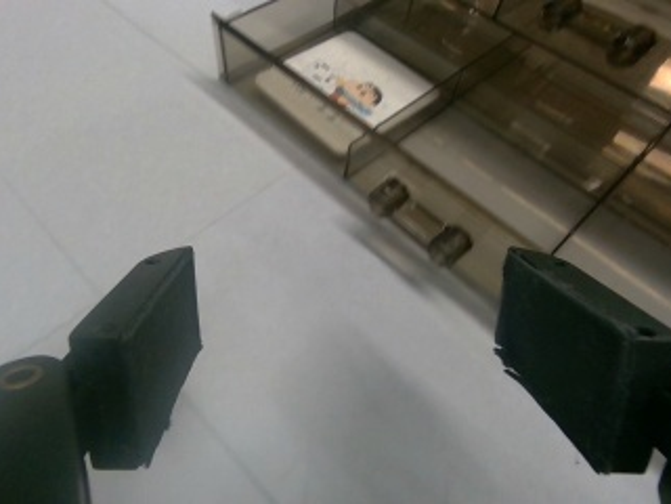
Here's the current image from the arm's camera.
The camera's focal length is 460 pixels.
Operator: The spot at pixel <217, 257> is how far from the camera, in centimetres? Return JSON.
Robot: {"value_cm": 15}
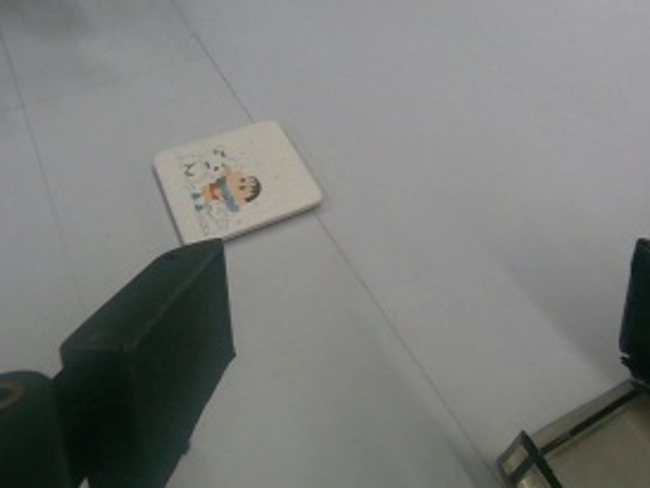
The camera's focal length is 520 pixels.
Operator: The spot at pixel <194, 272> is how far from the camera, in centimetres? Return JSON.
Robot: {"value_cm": 8}
